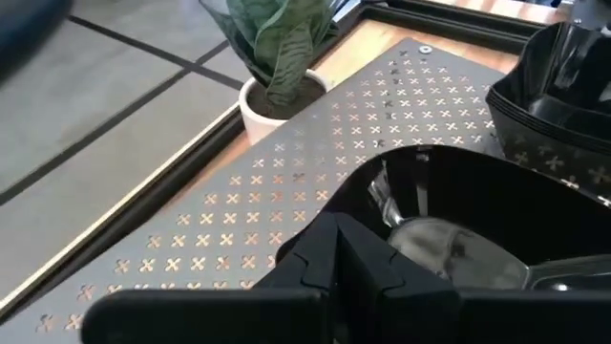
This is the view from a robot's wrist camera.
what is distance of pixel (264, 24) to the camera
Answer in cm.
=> The depth is 21.2 cm.
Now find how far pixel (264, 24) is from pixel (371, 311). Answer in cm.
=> The distance is about 20.2 cm.
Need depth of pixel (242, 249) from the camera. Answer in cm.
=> Somewhere near 13.9 cm.
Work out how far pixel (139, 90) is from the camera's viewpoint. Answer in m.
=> I'd estimate 1.769 m.
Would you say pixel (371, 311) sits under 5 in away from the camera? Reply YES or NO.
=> YES.
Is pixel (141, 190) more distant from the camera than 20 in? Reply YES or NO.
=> NO.
